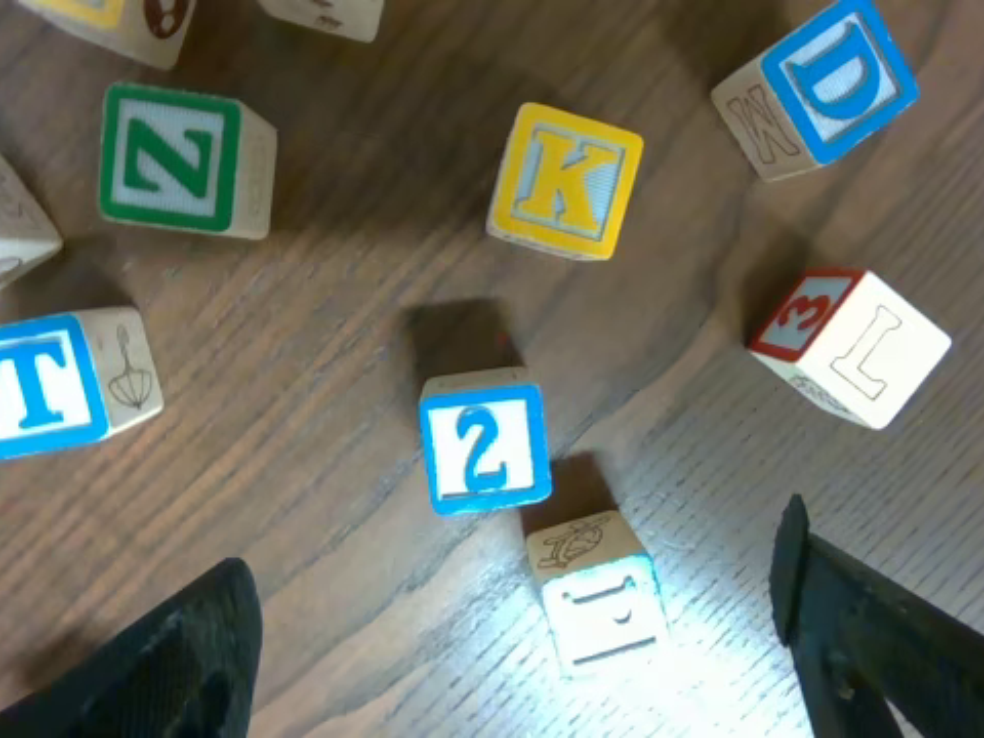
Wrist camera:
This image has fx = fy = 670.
aim check on the block at (566, 175), tolerance 2.6 cm
Return a boolean. False
Is the target, the cube at (823, 91), left or right of where the fingers are? Tell me briefly. Right.
What advance is still needed to bring the fingertips level with the block at (566, 175)? Answer in cm. No need to be exact. Tell me briefly. About 9 cm along the axis.
Along the approach direction, how far is the cube at (823, 91) past the fingertips? Answer in cm. No need to be exact. Tell me briefly. 10 cm more.
Up-down offset from the TCP line to the cube at (823, 91), per the wrist camera? Answer in cm. No need to be exact. Tell me briefly. It's 7 cm up.
